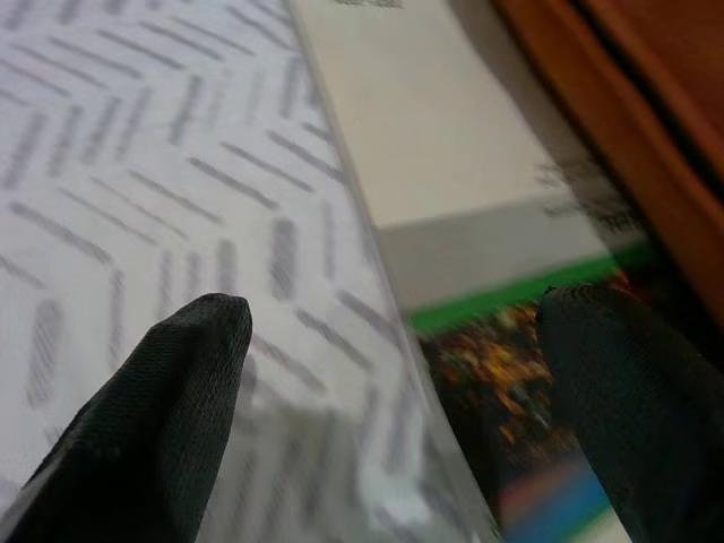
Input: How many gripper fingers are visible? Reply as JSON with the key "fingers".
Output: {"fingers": 2}
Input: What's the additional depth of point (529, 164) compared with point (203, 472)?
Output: roughly 0.133 meters
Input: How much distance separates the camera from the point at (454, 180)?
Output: roughly 0.193 meters
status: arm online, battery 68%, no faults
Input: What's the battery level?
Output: 68%
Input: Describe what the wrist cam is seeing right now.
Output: Two dark gripper fingers reach in from the bottom, over a white patterned surface and a flat item with a cream area, a green stripe and a dark, multicoloured picture. Something brown-orange that looks like leather sits at the top right. The image is blurry.
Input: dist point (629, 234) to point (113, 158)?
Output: roughly 0.217 meters
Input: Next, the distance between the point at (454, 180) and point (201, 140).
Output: roughly 0.102 meters
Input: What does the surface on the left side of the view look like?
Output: It's a white surface with a pattern of grey dashes, and it looks like printed fabric.
